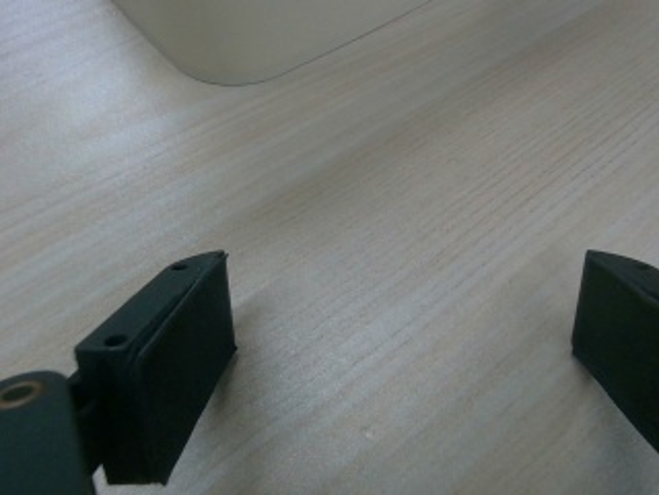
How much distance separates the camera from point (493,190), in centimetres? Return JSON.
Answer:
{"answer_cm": 12.4}
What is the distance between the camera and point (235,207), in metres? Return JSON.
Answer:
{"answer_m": 0.126}
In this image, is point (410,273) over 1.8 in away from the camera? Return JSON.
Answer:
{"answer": true}
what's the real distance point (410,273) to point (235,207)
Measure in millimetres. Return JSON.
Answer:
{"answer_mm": 51}
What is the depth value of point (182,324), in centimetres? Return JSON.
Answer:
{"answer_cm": 7.2}
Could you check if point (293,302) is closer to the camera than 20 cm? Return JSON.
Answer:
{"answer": true}
